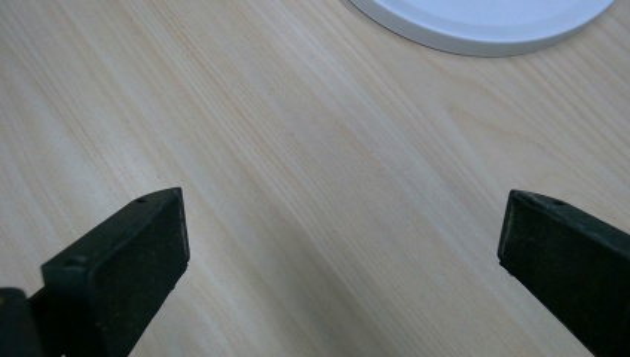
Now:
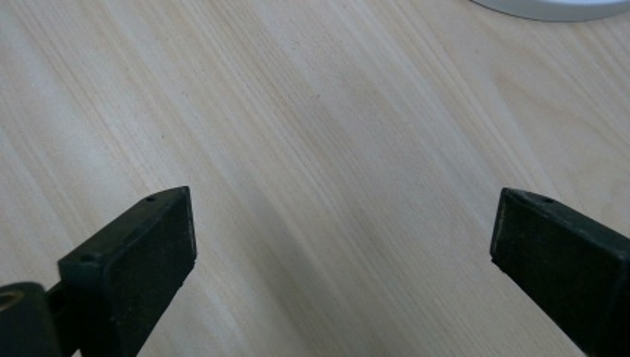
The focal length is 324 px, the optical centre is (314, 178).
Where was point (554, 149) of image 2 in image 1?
[506, 166]
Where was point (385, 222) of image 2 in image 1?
[357, 240]
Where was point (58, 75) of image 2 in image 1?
[70, 130]
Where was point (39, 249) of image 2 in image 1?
hidden
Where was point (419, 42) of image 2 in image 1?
[378, 82]
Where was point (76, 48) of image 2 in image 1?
[85, 107]
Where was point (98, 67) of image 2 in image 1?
[104, 121]
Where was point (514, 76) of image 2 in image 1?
[464, 105]
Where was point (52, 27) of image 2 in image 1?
[66, 91]
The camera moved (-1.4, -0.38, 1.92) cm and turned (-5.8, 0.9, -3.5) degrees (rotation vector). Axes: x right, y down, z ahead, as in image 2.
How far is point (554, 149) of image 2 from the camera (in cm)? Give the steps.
Match in image 1: (506, 166)
Lens distortion: small
Corrected for the turn = (506, 166) rotated by (5.8, -0.9, 3.5) degrees = (502, 145)
Shift in x = 502 - 554 = -52 px
Pixels from centre = 502 - 314 = 188 px
Depth = (focal length · move right - pixels from centre · move ahead) / shift = (324 · (-1.4) - 188 · 1.92) / (-52) = (-453.6 - 360.96) / (-52) = -814.56 / (-52) = 15.7 cm
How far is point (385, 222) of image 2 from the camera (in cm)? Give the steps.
Match in image 1: (357, 240)
Lens distortion: small
Corrected for the turn = (357, 240) rotated by (5.8, -0.9, 3.5) degrees = (348, 209)
Shift in x = 348 - 385 = -37 px
Pixels from centre = 348 - 314 = 34 px
Depth = (focal length · move right - pixels from centre · move ahead) / shift = (324 · (-1.4) - 34 · 1.92) / (-37) = (-453.6 - 65.28) / (-37) = -518.88 / (-37) = 14.0 cm
